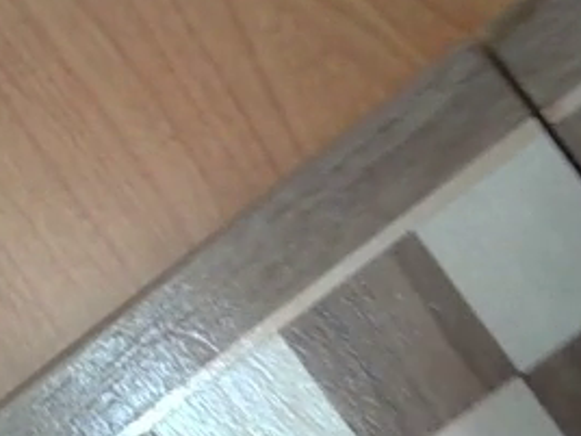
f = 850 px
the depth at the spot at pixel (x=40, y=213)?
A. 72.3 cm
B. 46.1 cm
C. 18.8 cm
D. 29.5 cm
C.
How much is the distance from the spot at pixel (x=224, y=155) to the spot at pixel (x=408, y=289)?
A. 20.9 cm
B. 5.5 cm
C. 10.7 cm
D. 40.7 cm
B.
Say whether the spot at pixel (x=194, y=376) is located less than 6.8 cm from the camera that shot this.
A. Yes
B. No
B.
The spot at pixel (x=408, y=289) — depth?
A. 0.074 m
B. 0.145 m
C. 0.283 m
B.
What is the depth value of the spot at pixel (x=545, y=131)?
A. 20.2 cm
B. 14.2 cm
B.
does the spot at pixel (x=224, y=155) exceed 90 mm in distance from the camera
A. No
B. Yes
B.
